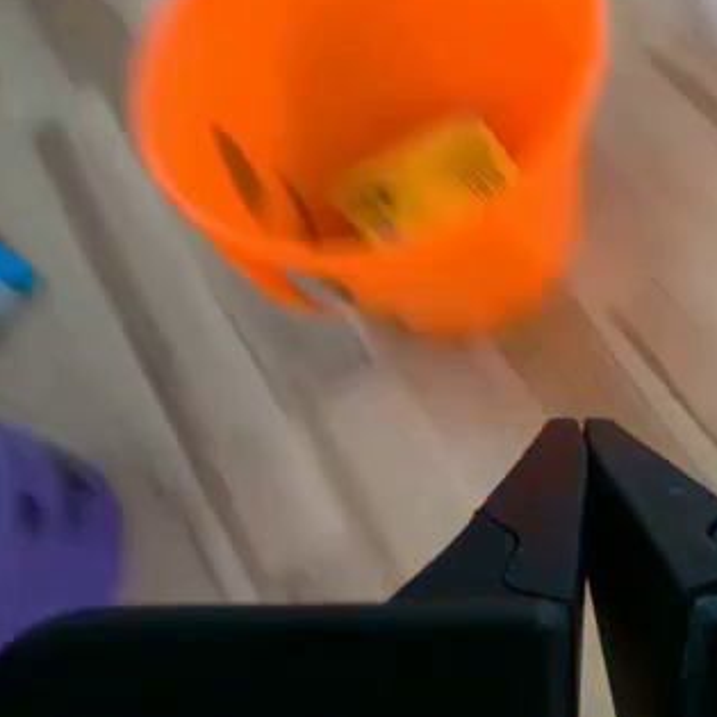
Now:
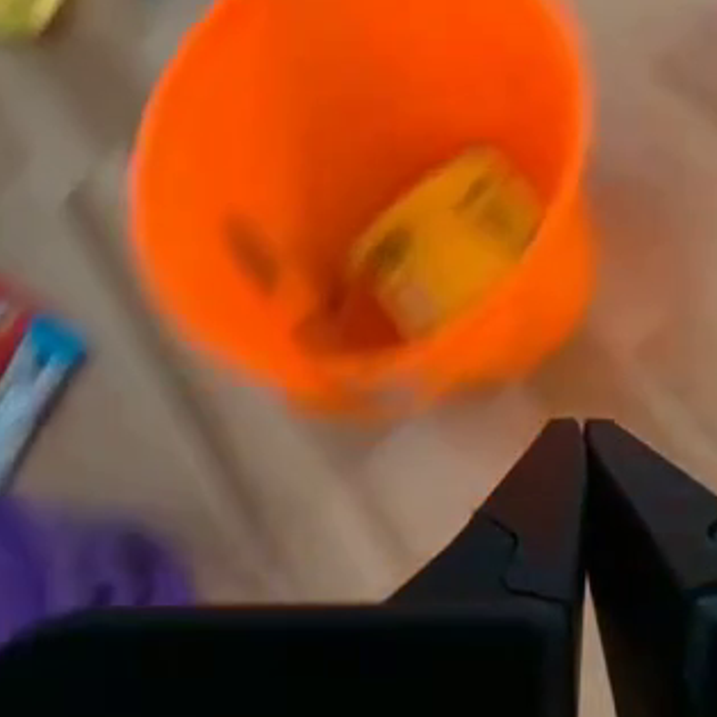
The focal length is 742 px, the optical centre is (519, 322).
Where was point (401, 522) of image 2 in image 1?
[356, 466]
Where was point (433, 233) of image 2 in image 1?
[419, 185]
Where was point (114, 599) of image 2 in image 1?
[45, 511]
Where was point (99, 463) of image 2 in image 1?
[34, 390]
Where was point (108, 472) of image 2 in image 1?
[43, 400]
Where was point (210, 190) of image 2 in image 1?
[210, 96]
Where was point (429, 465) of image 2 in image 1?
[391, 412]
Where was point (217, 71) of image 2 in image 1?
out of view
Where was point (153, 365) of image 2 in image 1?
[108, 295]
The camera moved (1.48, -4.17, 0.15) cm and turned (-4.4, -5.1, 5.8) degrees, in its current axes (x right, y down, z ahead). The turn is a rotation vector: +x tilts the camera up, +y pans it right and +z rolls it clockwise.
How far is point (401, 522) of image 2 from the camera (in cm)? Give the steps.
Same point in image 1: (356, 466)
Lens distortion: small
Corrected for the turn = (356, 466) rotated by (4.4, 5.1, -5.8) degrees = (438, 418)
Parallax in y = 418 - 522 = -104 px
Pixels from centre = 418 - 322 = 96 px
Depth = (focal length * move down - pixels from centre * move ahead) / parallax = (742 * (-4.17) - 96 * 0.15) / (-104) = (-3094.14 - 14.4) / (-104) = -3108.54 / (-104) = 29.9 cm
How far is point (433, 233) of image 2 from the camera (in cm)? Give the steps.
Same point in image 1: (419, 185)
Lens distortion: small
Corrected for the turn = (419, 185) rotated by (4.4, 5.1, -5.8) degrees = (468, 134)
Parallax in y = 134 - 233 = -99 px
Pixels from centre = 134 - 322 = -188 px
Depth = (focal length * move down - pixels from centre * move ahead) / parallax = (742 * (-4.17) - (-188) * 0.15) / (-99) = (-3094.14 - (-28.2)) / (-99) = -3065.94 / (-99) = 31.0 cm
